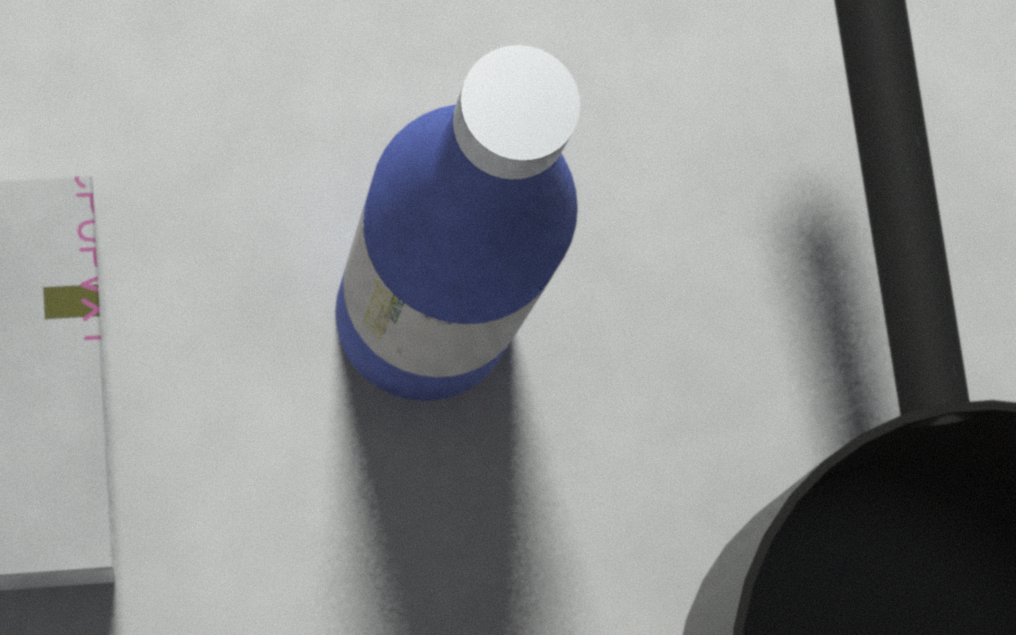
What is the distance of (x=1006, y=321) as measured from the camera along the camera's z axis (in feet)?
2.864

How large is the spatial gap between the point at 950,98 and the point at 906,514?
15.3 cm

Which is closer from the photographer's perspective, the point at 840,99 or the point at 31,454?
the point at 31,454

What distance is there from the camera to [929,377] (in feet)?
2.504

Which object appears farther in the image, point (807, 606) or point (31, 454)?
point (807, 606)

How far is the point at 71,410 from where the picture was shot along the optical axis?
0.787 metres

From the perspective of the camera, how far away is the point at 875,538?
0.844 meters

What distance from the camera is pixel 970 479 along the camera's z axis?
0.854 meters

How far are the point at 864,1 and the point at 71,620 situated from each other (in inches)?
12.59

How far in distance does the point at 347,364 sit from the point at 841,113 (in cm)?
19.9

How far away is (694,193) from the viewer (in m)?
0.868

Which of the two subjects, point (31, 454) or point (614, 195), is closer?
point (31, 454)

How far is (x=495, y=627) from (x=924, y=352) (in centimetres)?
17.1

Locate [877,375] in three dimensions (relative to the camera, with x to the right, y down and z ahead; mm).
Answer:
(128, 20, 862)

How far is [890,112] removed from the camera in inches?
30.10

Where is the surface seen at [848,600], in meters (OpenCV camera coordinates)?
(0.115, 0.095, 0.838)

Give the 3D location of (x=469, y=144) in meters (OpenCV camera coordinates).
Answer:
(-0.010, -0.043, 0.626)

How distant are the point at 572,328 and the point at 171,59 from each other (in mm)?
165

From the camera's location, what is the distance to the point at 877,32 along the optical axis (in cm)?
76.5

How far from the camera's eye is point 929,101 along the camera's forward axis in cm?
88.8

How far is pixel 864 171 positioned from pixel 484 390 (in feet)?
0.506
